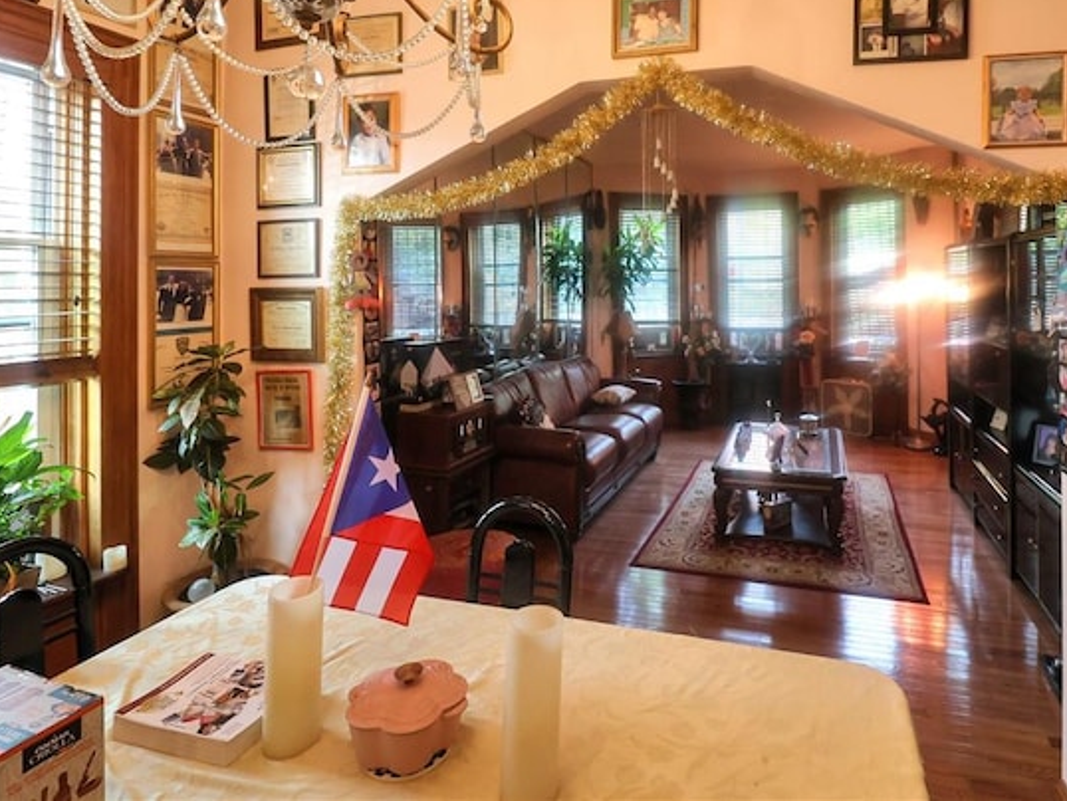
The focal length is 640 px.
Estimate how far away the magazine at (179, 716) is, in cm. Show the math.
Opposite edges: (113, 714), (263, 714)
Actual size ≈ 26.3 cm
Size in the image = 263 − 113 = 150 px
Depth = focal length × actual size ÷ size in the image = 640 × 26.3 ÷ 150 = 112.2 cm
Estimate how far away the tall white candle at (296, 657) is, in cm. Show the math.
Opposite edges: (299, 576), (290, 757)
Actual size ≈ 30.3 cm
Size in the image = √((299 − 290)² + (757 − 576)²) = 181 px
Depth = focal length × actual size ÷ size in the image = 640 × 30.3 ÷ 181 = 107.1 cm
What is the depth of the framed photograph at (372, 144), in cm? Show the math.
Opposite edges: (371, 94), (371, 174)
Actual size ≈ 33.6 cm
Size in the image = 174 − 94 = 80 px
Depth = focal length × actual size ÷ size in the image = 640 × 33.6 ÷ 80 = 268.8 cm
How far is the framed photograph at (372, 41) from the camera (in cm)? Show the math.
Opposite edges: (373, 13), (373, 75)
Actual size ≈ 25.7 cm
Size in the image = 75 − 13 = 62 px
Depth = focal length × actual size ÷ size in the image = 640 × 25.7 ÷ 62 = 265.3 cm
